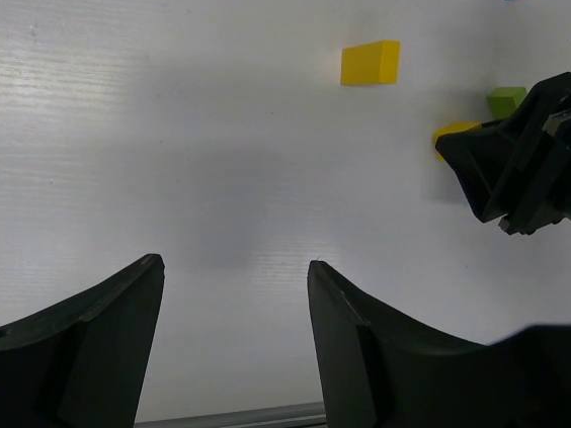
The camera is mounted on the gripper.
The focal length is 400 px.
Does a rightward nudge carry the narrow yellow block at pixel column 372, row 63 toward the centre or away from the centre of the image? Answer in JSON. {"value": "away from the centre"}
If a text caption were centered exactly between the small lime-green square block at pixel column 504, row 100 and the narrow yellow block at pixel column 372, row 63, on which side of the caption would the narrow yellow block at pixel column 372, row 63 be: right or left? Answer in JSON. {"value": "left"}
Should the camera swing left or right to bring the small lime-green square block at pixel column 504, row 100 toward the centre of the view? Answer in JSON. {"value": "right"}
